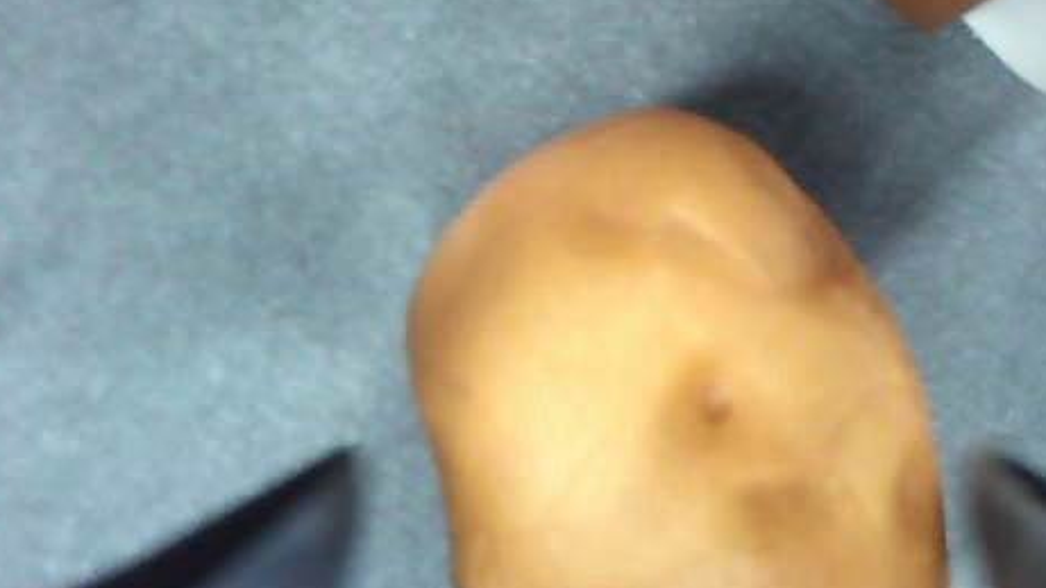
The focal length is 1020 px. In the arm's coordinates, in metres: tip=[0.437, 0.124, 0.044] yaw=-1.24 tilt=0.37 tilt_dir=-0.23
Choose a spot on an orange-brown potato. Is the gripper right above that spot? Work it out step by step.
Orange-brown potato: pixel (684, 439)
Going straight down, the gripper lands at: (677, 471)
Error right in the image ~ -0.006 m
Error up in the image ~ 0.010 m
Image right, in the arm's axes = (cos(yaw), sin(yaw)) = (cos(-1.24), sin(-1.24)) = (0.325, -0.946)
Image up, in the arm's axes = (-sin(yaw), cos(yaw)) = (0.946, 0.325)
Move = error right * image right + error up * image up = -0.006 * (0.325, -0.946) + 0.010 * (0.946, 0.325) = (0.008, 0.009) m
Goal = tip + move = (0.437, 0.124) + (0.008, 0.009) = (0.445, 0.133) m
Distance to move = sqrt(0.008**2 + 0.009**2) = 0.012 m
Lined up (within 0.02 m)? 0.012 < 0.02, so yes
